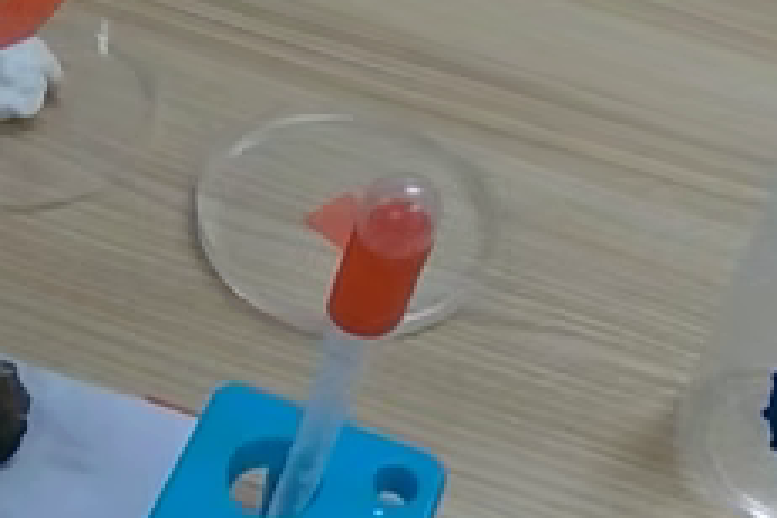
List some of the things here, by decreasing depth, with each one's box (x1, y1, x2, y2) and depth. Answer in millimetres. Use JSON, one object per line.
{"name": "clear petri dish", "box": [195, 114, 498, 333], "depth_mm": 404}
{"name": "plastic pipette", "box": [262, 178, 437, 518], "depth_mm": 190}

